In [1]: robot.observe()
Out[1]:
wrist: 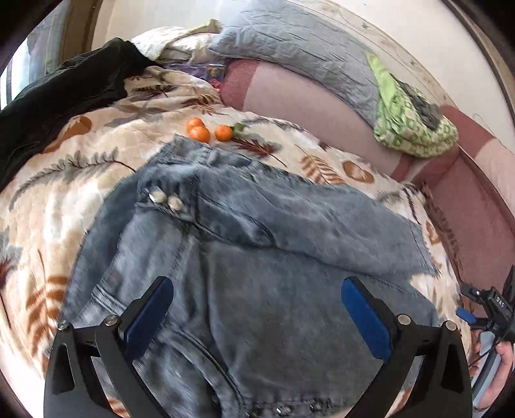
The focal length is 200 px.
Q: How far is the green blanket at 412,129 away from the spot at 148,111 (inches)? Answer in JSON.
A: {"estimate_in": 29.1}
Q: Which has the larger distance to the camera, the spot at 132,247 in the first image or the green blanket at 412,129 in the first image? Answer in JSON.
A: {"estimate": "green blanket at 412,129 in the first image"}
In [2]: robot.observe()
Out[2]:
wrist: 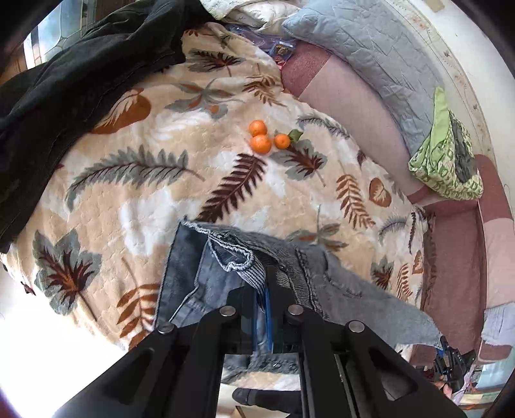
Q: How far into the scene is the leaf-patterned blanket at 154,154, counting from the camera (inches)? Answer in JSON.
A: {"estimate_in": 10.6}
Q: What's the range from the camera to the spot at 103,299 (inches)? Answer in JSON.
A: {"estimate_in": 7.5}
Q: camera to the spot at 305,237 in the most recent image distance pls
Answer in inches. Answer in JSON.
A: {"estimate_in": 14.4}
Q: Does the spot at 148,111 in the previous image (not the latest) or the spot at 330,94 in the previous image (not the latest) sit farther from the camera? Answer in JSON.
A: {"estimate": "spot at 330,94 in the previous image (not the latest)"}
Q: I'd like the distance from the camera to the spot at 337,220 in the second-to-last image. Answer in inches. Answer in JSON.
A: {"estimate_in": 11.1}
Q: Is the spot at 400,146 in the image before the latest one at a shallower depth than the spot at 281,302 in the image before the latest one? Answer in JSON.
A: {"estimate": false}
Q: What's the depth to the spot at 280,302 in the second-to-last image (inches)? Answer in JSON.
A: {"estimate_in": 7.0}
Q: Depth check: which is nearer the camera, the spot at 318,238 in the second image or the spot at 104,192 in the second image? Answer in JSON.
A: {"estimate": "spot at 104,192 in the second image"}
